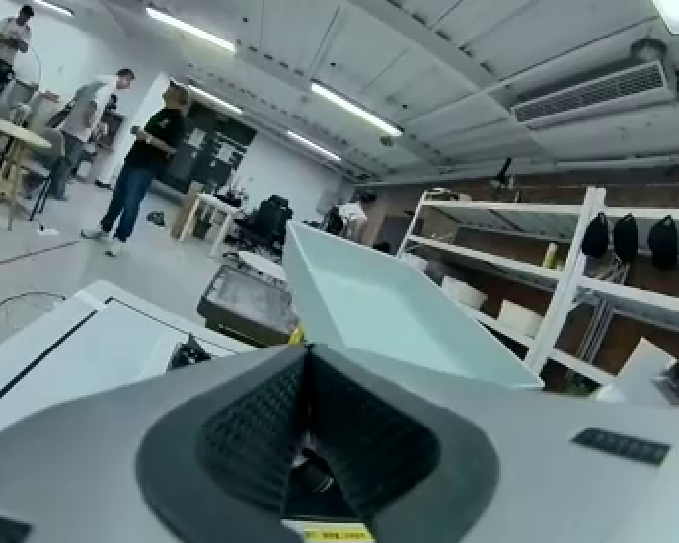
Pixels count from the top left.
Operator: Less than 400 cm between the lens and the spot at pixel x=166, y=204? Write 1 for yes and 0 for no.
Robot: 0
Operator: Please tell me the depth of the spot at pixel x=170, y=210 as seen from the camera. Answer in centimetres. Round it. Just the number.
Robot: 459
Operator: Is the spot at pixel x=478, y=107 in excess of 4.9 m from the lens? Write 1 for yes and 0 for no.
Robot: 0
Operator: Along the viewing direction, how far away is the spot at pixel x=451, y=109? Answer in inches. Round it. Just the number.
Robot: 117
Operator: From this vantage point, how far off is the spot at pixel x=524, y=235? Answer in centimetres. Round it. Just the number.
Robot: 271
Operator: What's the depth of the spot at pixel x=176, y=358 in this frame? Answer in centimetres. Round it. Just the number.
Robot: 33
